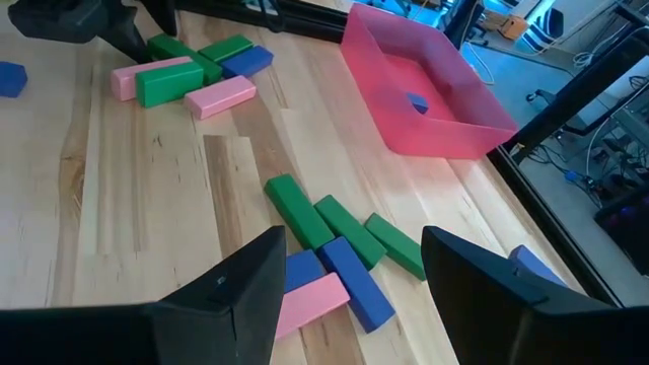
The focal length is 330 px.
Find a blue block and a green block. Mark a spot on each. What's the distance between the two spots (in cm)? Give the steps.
Blue block: at (370, 305), depth ≈ 25.1 cm
Green block: at (309, 228), depth ≈ 27.5 cm
Gap in the image plane ≈ 7.3 cm
Depth gap = 27.5 − 25.1 = 2.4 cm
Total distance = √(gap in the image plane² + depth gap²) = √(7.3² + 2.4²) = 7.7 cm
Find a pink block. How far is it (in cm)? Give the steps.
Location: (316, 298)
Edges: (297, 289), (313, 320)
Apparent size = √((313 − 297)² + (320 − 289)²) = 35 px
Real size ≈ 2.4 cm
Distance from the camera = focal length × real size ÷ apparent size = 330 × 2.4 ÷ 35 = 22.6 cm
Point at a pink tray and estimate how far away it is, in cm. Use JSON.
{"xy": [404, 60], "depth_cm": 59.4}
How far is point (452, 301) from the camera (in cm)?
8.7
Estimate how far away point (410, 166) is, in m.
0.407
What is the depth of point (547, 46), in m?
4.030
